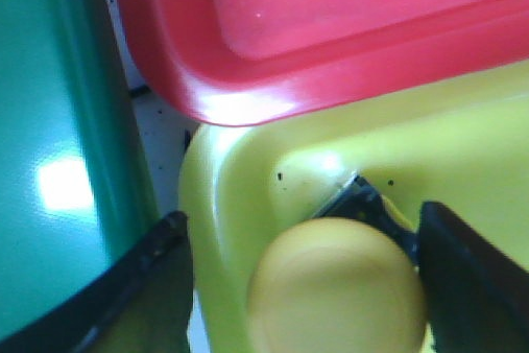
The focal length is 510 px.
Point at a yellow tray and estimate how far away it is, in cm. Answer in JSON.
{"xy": [525, 145], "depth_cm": 17.6}
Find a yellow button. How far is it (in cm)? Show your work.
Position in the image: (337, 296)
Edge pixels: (248, 293), (423, 293)
Span in pixels = 423 - 248 = 175 px
Real span: about 3.7 cm
Distance from the camera = focal length * real span / span in pixels = 510 * 3.7 / 175 = 10.8 cm
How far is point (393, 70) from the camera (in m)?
0.152
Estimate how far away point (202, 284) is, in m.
0.158
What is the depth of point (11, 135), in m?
0.125
